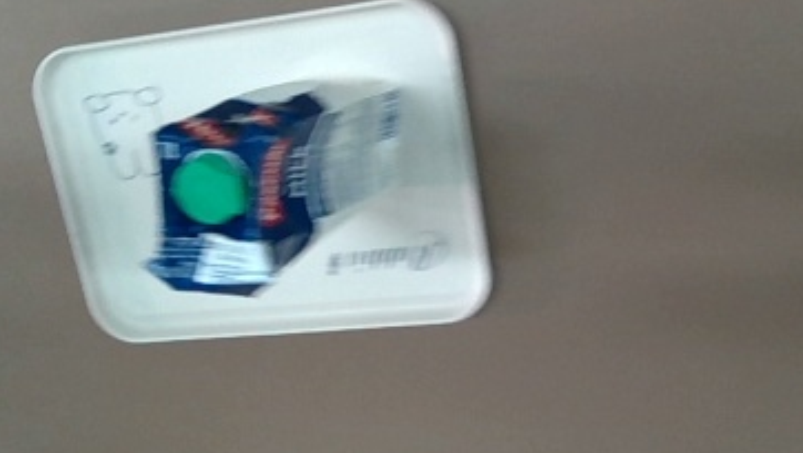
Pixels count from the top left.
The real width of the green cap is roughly 3.5 centimetres.
